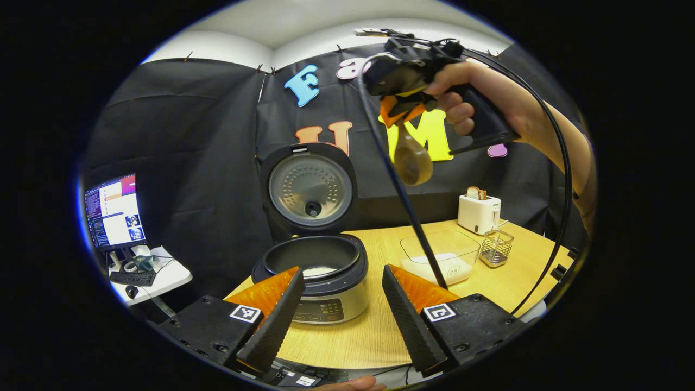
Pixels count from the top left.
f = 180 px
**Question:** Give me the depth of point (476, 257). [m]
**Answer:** Roughly 0.287 m from the viewpoint.

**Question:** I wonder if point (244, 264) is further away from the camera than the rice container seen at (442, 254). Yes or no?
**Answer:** yes

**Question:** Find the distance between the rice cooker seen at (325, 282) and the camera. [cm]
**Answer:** Somewhere near 21.7 cm.

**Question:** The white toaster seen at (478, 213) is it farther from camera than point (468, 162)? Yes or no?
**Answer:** no

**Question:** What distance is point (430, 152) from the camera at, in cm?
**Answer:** 68.2 cm from the camera.

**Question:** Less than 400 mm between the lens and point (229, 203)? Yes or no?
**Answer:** no

